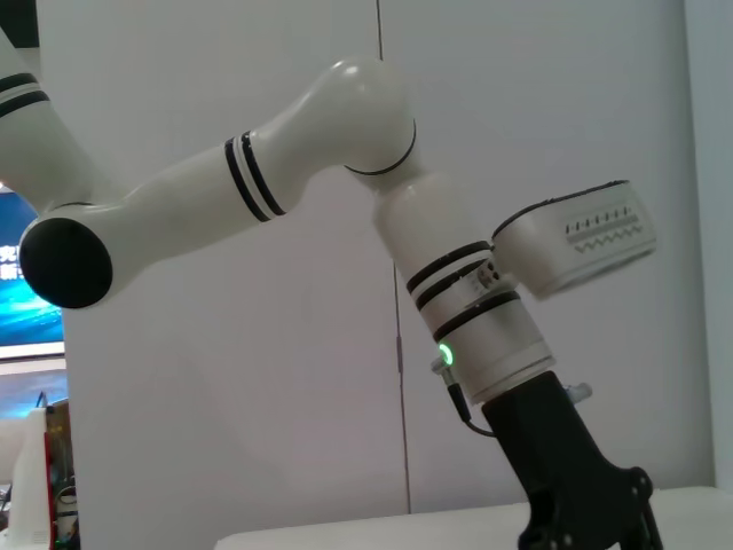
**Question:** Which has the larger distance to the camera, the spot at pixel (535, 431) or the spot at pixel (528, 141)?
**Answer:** spot at pixel (528, 141)

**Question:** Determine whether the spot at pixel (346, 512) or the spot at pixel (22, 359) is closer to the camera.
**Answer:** spot at pixel (346, 512)

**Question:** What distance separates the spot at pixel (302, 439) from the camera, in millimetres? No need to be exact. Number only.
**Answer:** 826

